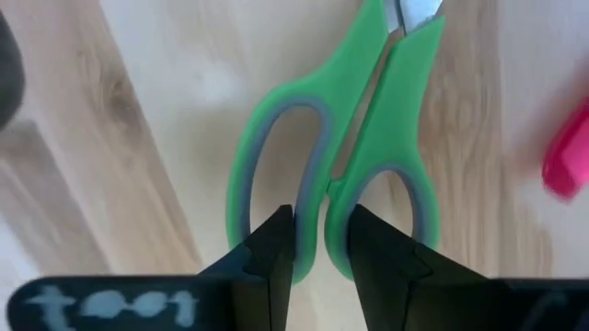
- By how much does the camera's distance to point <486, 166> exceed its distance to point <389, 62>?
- 1.2 inches
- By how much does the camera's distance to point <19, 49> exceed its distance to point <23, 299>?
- 2.8 inches
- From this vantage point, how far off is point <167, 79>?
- 4.3 inches
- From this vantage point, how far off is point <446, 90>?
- 4.3 inches
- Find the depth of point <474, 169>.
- 4.7 inches
